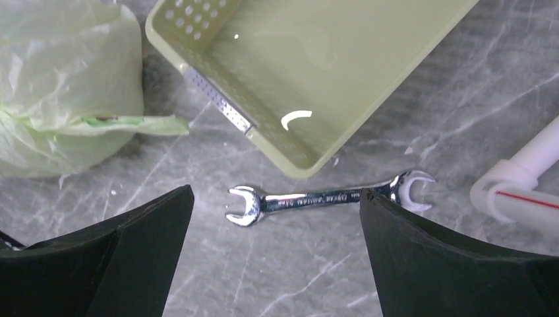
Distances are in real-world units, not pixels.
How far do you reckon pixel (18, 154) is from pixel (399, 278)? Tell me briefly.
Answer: Pixel (18, 154) and pixel (399, 278) sit about 35.5 cm from each other.
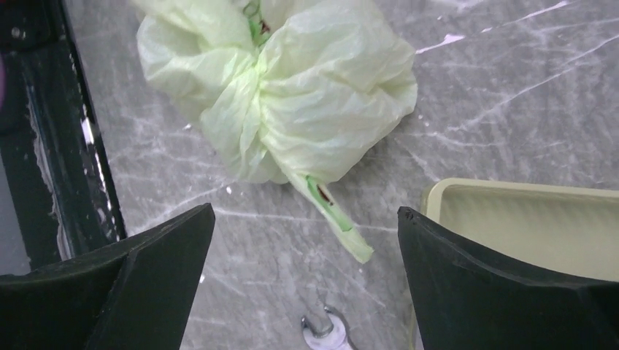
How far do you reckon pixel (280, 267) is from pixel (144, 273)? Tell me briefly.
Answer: Pixel (280, 267) and pixel (144, 273) sit about 27.3 cm from each other.
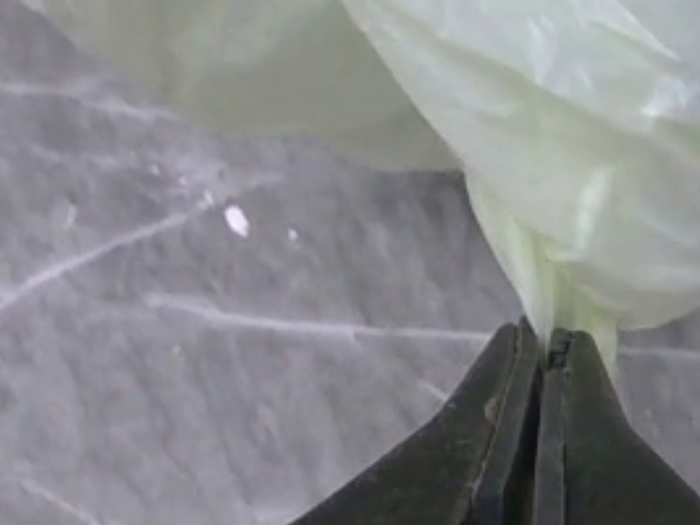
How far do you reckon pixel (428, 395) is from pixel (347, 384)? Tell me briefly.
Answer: Pixel (428, 395) and pixel (347, 384) sit about 2.2 cm from each other.
